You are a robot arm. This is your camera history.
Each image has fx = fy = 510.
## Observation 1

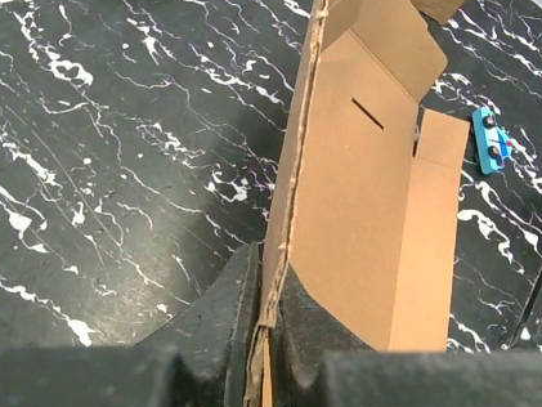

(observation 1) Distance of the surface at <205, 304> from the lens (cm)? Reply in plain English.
About 10.1 cm.
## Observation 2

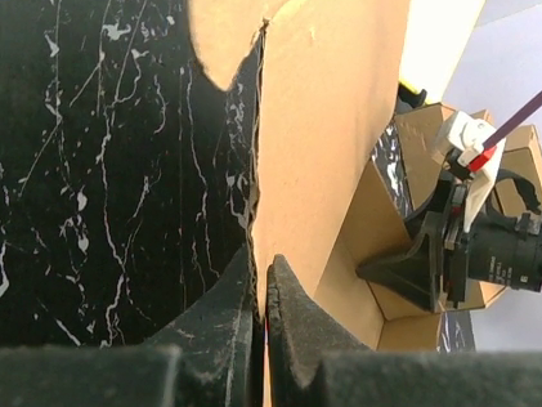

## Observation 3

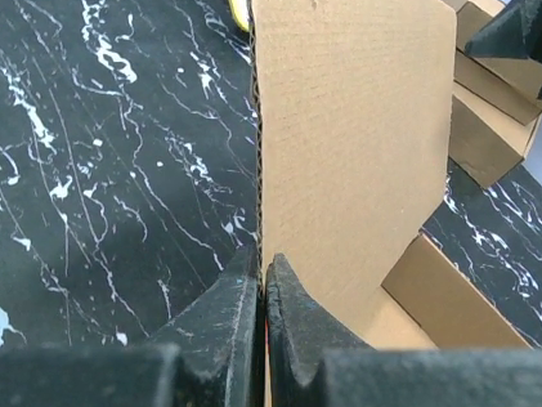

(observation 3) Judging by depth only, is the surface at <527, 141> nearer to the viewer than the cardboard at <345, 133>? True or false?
False
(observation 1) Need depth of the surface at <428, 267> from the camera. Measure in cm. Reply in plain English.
The surface at <428, 267> sits about 50.1 cm away.
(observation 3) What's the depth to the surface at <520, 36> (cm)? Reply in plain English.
Close to 37.8 cm.
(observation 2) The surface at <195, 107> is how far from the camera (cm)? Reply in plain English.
Roughly 34.7 cm.
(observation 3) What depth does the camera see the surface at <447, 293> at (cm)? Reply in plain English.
That's 40.6 cm.
